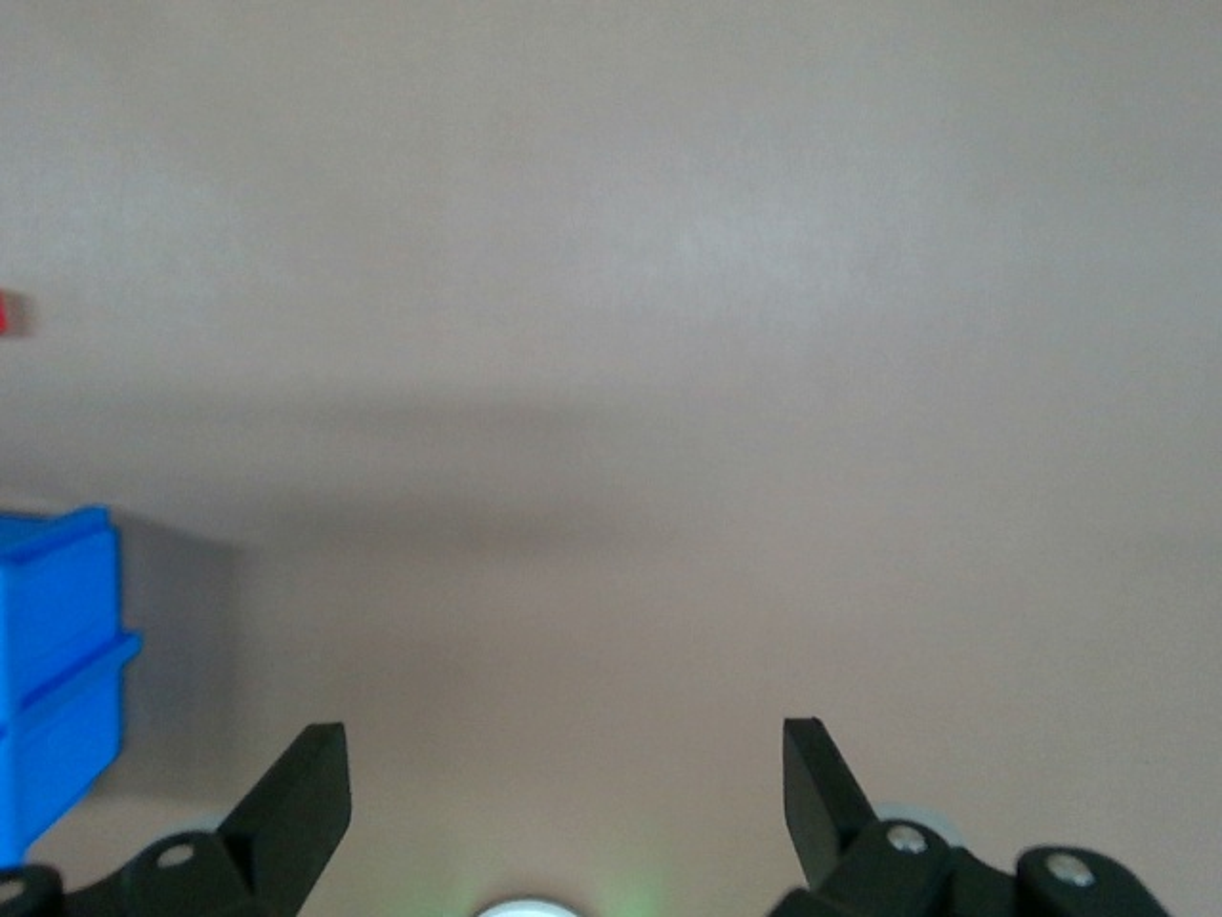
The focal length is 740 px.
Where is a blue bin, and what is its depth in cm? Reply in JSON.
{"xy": [65, 648], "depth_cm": 58.2}
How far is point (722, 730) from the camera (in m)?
0.682
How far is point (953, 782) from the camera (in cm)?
69.3
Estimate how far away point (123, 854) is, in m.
0.709
